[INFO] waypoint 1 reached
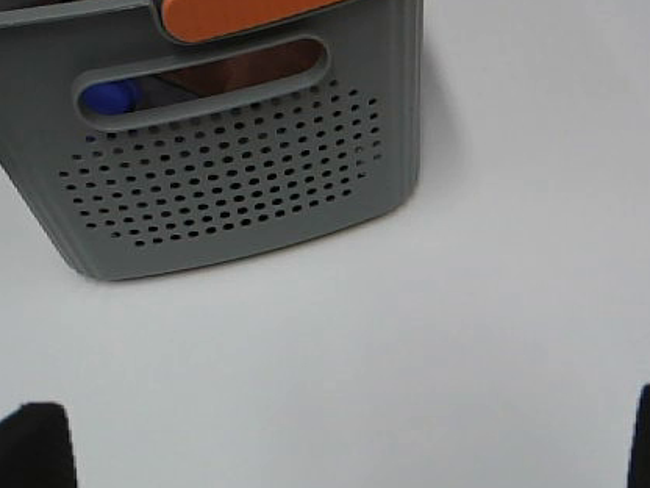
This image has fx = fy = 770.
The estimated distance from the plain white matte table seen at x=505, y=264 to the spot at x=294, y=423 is 156 millimetres.
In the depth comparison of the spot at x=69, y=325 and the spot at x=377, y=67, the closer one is the spot at x=377, y=67.
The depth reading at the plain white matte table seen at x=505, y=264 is 454 millimetres.
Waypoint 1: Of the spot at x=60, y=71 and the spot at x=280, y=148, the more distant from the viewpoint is the spot at x=280, y=148.
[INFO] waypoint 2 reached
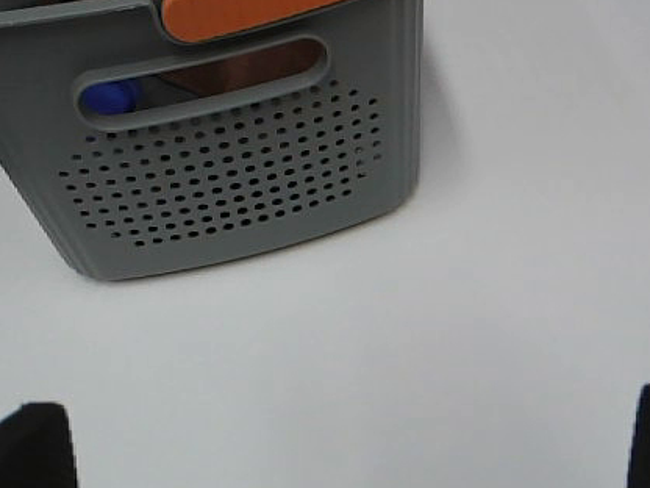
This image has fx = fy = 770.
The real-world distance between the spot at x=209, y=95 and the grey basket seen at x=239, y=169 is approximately 45 millimetres.
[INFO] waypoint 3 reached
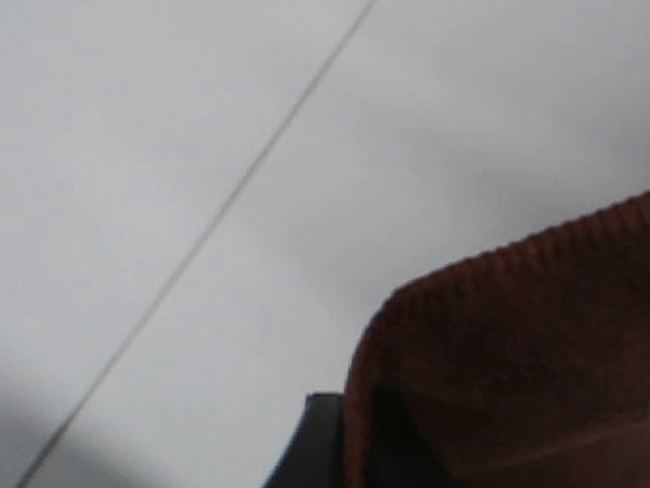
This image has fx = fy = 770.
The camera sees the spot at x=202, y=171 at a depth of 509 millimetres.
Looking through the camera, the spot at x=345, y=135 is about 478 millimetres away.
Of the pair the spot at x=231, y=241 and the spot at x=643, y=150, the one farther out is the spot at x=231, y=241.
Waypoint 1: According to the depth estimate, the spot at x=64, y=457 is 118 millimetres from the camera.
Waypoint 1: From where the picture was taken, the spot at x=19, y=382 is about 438 millimetres away.
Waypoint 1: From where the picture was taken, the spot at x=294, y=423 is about 402 millimetres away.
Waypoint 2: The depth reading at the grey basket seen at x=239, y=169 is 416 millimetres.
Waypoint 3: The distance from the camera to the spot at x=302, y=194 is 478 millimetres.
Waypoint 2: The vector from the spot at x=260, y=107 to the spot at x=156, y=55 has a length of 60 millimetres.
